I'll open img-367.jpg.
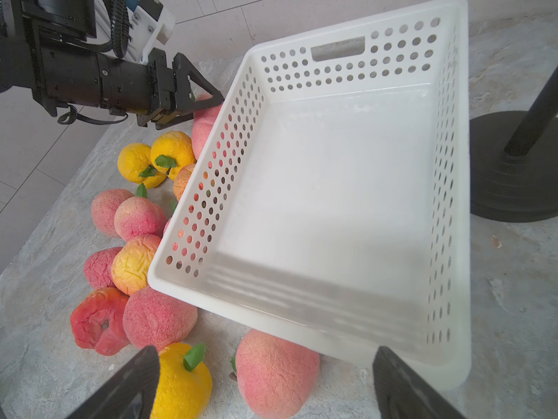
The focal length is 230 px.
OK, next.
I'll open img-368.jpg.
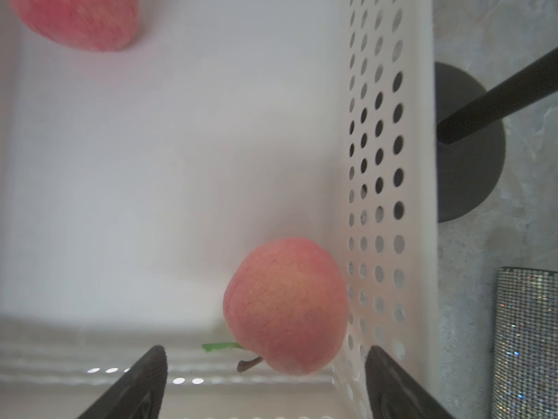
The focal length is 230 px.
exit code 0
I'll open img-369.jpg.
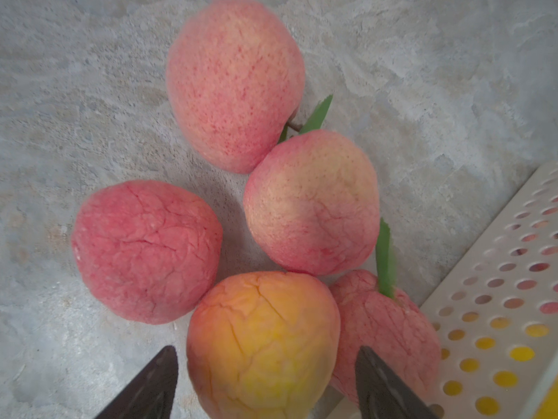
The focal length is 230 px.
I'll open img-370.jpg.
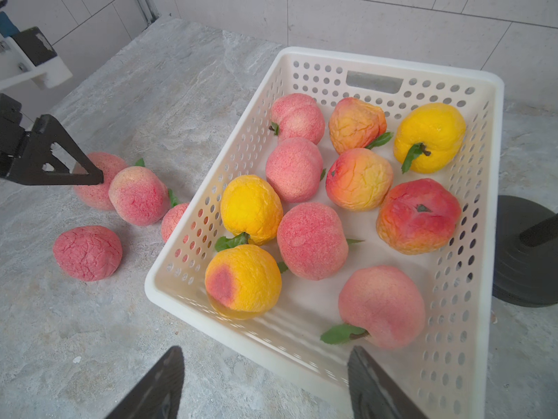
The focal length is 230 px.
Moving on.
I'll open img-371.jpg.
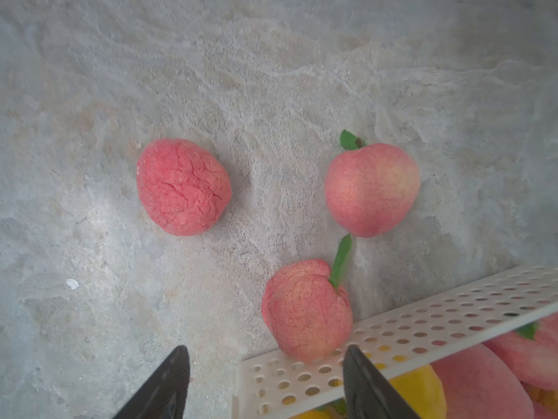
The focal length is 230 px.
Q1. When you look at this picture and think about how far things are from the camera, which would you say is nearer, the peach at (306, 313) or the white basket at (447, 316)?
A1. the peach

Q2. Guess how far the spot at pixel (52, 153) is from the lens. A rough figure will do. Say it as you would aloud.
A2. seven inches

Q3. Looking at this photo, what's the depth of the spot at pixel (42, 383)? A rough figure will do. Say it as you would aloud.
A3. six inches

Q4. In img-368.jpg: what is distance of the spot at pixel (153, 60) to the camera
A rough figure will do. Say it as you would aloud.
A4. seven inches

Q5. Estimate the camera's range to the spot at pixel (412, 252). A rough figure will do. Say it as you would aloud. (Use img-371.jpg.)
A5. nine inches

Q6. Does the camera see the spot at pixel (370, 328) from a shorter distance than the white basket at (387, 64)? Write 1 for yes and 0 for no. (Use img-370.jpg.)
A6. 1

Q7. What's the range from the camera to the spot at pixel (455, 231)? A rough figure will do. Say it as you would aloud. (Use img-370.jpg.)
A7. ten inches

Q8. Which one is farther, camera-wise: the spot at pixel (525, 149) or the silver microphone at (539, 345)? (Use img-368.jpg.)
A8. the spot at pixel (525, 149)

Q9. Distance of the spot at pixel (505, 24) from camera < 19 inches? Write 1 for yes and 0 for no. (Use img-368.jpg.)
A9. 1

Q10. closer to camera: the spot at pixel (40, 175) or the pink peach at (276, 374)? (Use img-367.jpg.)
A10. the pink peach at (276, 374)

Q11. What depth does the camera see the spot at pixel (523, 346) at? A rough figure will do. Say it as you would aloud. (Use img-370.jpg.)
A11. nine inches

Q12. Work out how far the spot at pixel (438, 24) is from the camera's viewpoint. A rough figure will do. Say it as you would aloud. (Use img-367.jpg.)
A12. eleven inches

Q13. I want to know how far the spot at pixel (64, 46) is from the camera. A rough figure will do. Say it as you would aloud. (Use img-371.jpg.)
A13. eight inches

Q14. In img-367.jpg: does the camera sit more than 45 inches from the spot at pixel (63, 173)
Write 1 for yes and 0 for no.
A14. 0

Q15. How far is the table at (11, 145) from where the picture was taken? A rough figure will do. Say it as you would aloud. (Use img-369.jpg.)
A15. five inches

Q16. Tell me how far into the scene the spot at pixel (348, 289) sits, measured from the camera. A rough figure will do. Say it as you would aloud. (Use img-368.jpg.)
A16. six inches

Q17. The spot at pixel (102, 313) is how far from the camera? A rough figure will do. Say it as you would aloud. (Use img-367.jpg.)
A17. ten inches

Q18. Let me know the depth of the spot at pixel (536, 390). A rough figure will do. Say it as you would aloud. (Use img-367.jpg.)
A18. seven inches

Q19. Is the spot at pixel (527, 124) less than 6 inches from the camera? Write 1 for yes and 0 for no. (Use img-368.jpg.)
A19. 0

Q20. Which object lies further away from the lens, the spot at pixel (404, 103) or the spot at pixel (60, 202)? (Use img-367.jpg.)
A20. the spot at pixel (60, 202)

